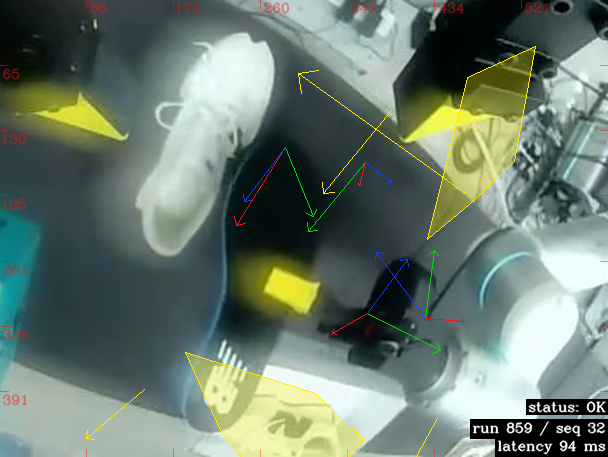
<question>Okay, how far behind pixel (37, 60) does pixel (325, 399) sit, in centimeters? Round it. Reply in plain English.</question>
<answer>72 cm.</answer>
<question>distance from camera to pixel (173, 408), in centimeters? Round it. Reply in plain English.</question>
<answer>Close to 67 cm.</answer>
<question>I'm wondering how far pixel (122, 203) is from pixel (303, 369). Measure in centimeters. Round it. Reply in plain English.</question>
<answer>That's roughly 38 cm.</answer>
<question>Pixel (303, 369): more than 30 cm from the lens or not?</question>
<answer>Yes.</answer>
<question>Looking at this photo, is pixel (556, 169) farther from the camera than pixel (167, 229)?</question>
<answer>Yes.</answer>
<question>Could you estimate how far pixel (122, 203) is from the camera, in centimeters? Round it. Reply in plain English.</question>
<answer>48 cm.</answer>
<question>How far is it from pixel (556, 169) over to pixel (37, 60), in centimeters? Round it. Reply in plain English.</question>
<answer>208 cm or so.</answer>
